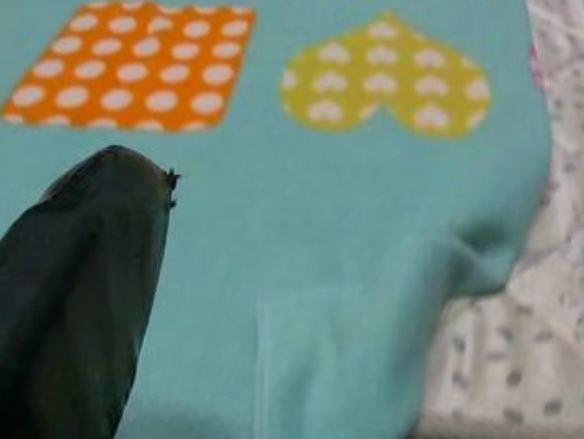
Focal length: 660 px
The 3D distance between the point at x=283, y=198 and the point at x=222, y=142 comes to 6 centimeters.
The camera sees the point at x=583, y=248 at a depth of 32 centimeters.
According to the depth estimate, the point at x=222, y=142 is 38 centimeters from the camera.
